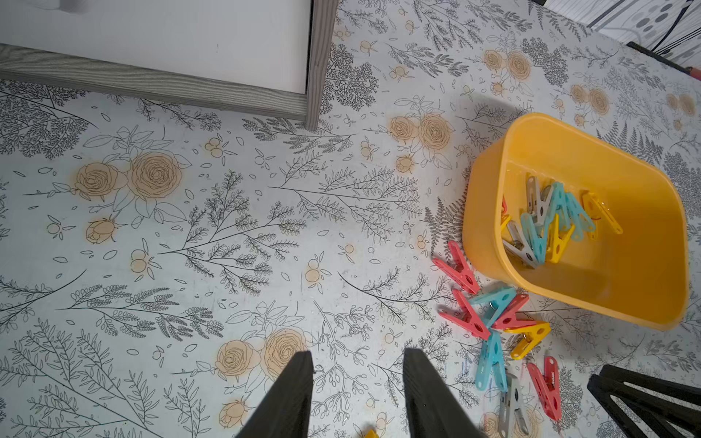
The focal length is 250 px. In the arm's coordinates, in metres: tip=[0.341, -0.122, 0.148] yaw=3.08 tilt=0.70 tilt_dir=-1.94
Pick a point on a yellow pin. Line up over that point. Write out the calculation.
Yellow pin: pixel (536, 332)
Going straight down, the gripper lands at: (316, 307)
Error right in the picture: about 0.236 m
Error up in the picture: about -0.033 m
Picture right, in the arm's axes = (cos(yaw), sin(yaw)) = (cos(3.08), sin(3.08)) = (-0.998, 0.062)
Picture up, in the arm's axes = (-sin(yaw), cos(yaw)) = (-0.062, -0.998)
Move = error right * picture right + error up * picture up = 0.236 * (-0.998, 0.062) + (-0.033) * (-0.062, -0.998) = (-0.233, 0.048) m
Goal = tip + move = (0.341, -0.122) + (-0.233, 0.048) = (0.108, -0.074) m
Distance to move = sqrt((-0.233)^2 + 0.048^2) = 0.238 m
Lined up already (within 0.02 m)? 0.238 >= 0.02, so no
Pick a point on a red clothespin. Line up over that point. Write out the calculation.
Red clothespin: pixel (461, 274)
Going straight down, the gripper lands at: (316, 307)
Error right in the picture: about 0.145 m
Error up in the picture: about 0.026 m
Picture right, in the arm's axes = (cos(yaw), sin(yaw)) = (cos(3.08), sin(3.08)) = (-0.998, 0.062)
Picture up, in the arm's axes = (-sin(yaw), cos(yaw)) = (-0.062, -0.998)
Move = error right * picture right + error up * picture up = 0.145 * (-0.998, 0.062) + 0.026 * (-0.062, -0.998) = (-0.146, -0.017) m
Goal = tip + move = (0.341, -0.122) + (-0.146, -0.017) = (0.195, -0.139) m
Distance to move = sqrt((-0.146)^2 + (-0.017)^2) = 0.147 m
Lined up already (within 0.02 m)? 0.147 >= 0.02, so no
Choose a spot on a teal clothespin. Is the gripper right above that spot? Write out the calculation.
Teal clothespin: pixel (490, 365)
Going straight down, the gripper lands at: (316, 307)
Error right in the picture: about 0.173 m
Error up in the picture: about -0.058 m
Picture right, in the arm's axes = (cos(yaw), sin(yaw)) = (cos(3.08), sin(3.08)) = (-0.998, 0.062)
Picture up, in the arm's axes = (-sin(yaw), cos(yaw)) = (-0.062, -0.998)
Move = error right * picture right + error up * picture up = 0.173 * (-0.998, 0.062) + (-0.058) * (-0.062, -0.998) = (-0.169, 0.069) m
Goal = tip + move = (0.341, -0.122) + (-0.169, 0.069) = (0.172, -0.053) m
Distance to move = sqrt((-0.169)^2 + 0.069^2) = 0.183 m
Lined up (within 0.02 m)? 0.183 >= 0.02, so no
